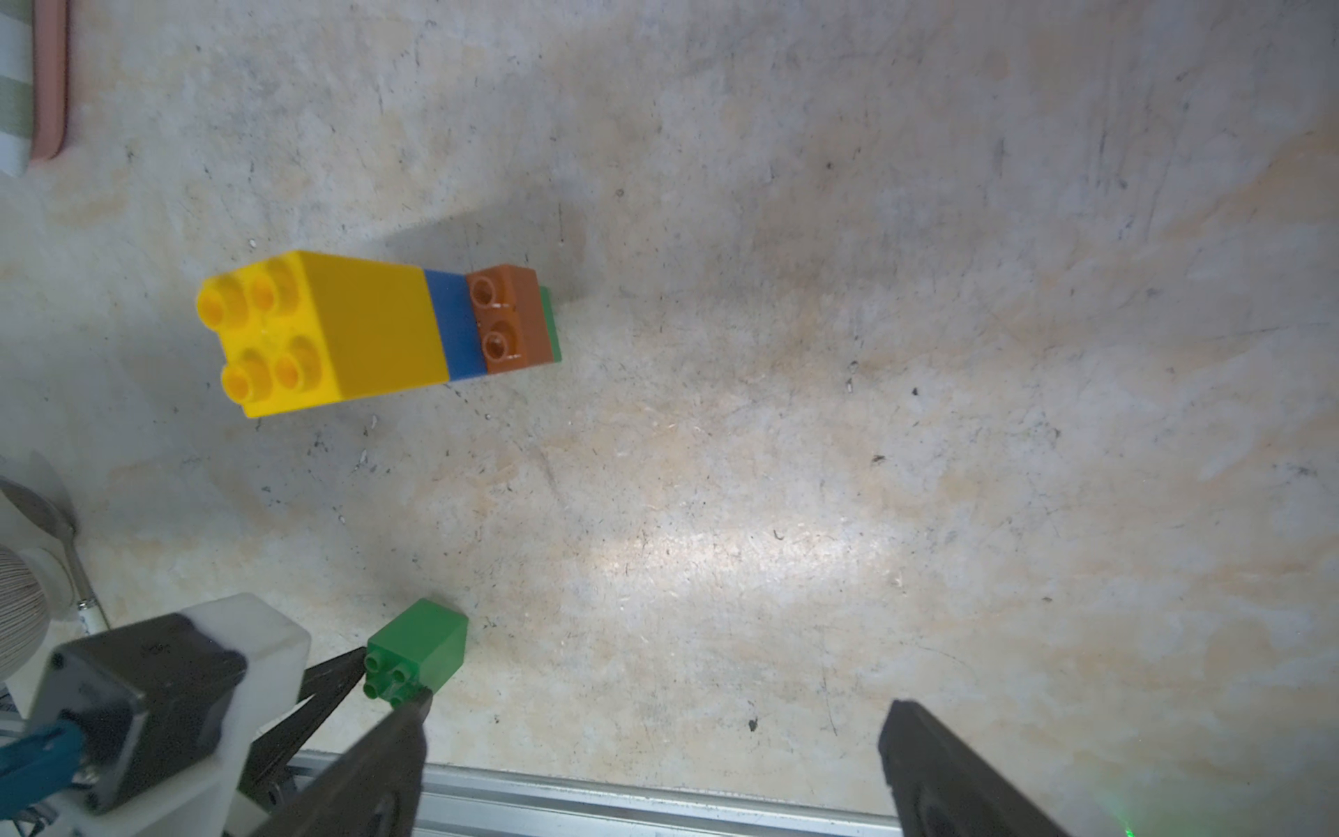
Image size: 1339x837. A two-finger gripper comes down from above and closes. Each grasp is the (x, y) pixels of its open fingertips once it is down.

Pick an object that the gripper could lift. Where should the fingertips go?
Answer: [[362, 217], [411, 431]]

